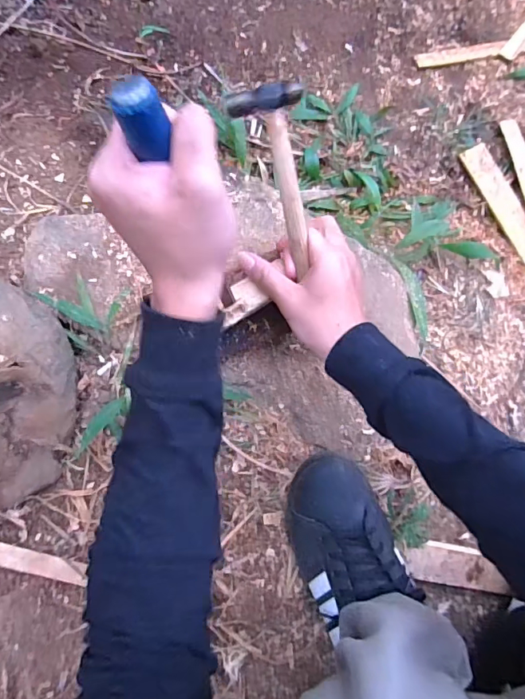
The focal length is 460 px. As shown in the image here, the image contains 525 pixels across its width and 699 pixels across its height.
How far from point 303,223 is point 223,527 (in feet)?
1.119

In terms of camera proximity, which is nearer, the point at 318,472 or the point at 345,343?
the point at 345,343

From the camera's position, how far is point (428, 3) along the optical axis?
0.769 meters

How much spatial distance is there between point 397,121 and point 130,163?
0.617 meters

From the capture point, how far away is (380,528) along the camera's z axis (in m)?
0.494

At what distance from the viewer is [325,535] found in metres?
0.495

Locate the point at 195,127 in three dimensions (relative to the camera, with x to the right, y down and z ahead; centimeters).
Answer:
(-3.4, -11.5, 22.4)

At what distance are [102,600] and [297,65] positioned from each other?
0.730 meters

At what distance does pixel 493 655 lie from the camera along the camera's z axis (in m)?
0.574

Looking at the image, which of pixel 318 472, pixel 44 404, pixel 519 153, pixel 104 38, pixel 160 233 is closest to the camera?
pixel 160 233

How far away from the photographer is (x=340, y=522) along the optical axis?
19.43 inches

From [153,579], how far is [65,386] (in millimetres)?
224

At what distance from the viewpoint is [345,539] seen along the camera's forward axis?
1.613ft

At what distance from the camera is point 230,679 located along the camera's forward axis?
53.3cm

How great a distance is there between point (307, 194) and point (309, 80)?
0.197 metres

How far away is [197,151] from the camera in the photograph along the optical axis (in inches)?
8.97

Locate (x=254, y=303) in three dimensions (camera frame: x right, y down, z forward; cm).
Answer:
(-0.8, -4.4, 41.4)

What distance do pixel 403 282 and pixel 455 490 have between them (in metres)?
0.296

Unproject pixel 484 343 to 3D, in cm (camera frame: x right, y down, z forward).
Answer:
(31.4, -1.3, 65.5)

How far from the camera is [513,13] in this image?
77.7 cm

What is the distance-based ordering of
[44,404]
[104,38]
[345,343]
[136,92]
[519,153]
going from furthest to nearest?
[519,153]
[104,38]
[44,404]
[345,343]
[136,92]

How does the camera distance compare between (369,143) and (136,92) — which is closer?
(136,92)

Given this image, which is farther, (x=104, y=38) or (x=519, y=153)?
(x=519, y=153)
